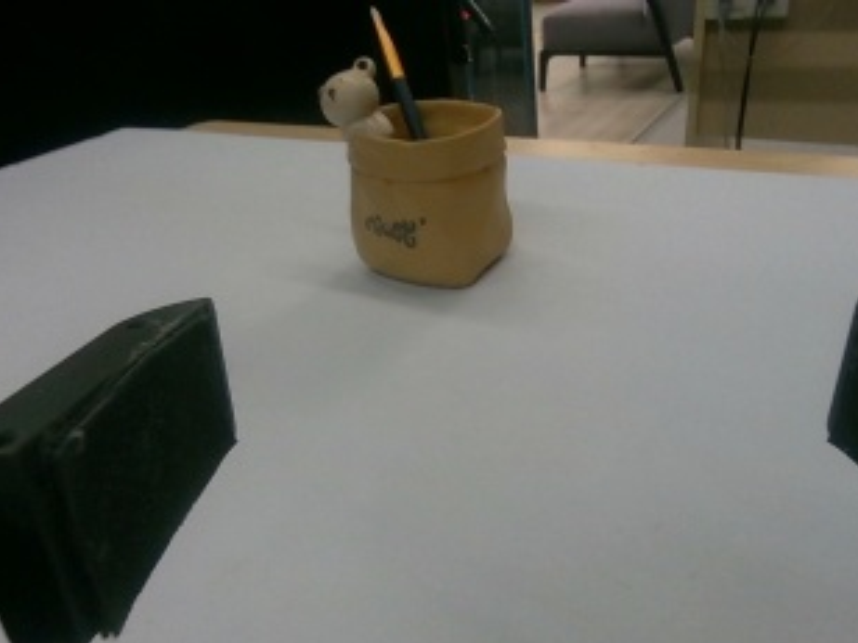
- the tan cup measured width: 8 cm.
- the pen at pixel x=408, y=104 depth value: 31 cm.
